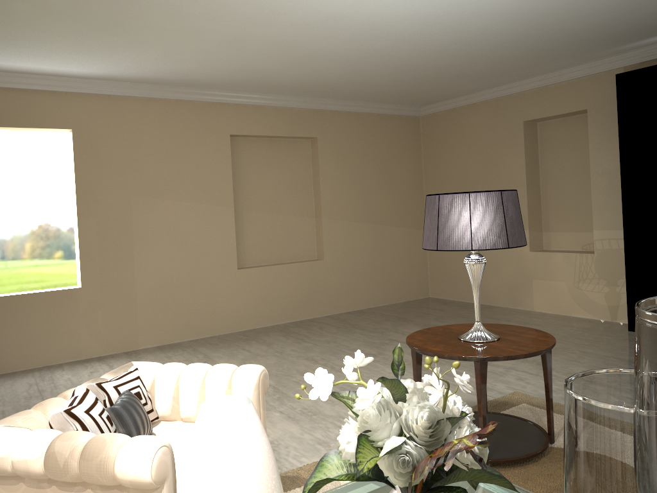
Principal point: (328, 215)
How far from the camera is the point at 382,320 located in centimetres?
575

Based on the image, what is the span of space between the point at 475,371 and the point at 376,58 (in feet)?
9.87

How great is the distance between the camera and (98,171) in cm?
490

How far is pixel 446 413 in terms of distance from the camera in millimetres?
1281

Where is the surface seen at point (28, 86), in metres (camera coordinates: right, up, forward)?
(-2.42, 1.05, 4.59)

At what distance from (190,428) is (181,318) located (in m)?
3.26

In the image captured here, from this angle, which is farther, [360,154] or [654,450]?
[360,154]

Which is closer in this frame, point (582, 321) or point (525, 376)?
point (525, 376)

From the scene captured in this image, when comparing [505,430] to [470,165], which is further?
[470,165]

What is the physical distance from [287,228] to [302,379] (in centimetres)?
246

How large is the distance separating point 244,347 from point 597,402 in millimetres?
4254

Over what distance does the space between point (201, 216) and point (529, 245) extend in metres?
3.31

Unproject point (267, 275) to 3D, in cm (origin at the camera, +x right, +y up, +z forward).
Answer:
(-62, -60, 579)

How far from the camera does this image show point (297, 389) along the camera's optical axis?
3.66 metres

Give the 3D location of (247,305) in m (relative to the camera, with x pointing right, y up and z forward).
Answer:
(-0.81, -0.89, 5.66)

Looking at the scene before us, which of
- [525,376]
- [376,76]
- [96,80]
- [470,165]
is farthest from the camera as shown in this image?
[470,165]

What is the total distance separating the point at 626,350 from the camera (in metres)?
4.17

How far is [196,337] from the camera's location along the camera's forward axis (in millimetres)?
5358

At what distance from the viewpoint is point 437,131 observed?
6.81m

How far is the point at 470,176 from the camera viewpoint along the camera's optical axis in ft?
21.1

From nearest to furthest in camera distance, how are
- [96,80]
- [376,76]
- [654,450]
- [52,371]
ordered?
[654,450] → [52,371] → [96,80] → [376,76]

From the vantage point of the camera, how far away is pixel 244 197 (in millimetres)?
5831

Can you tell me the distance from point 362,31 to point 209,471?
3.29 metres
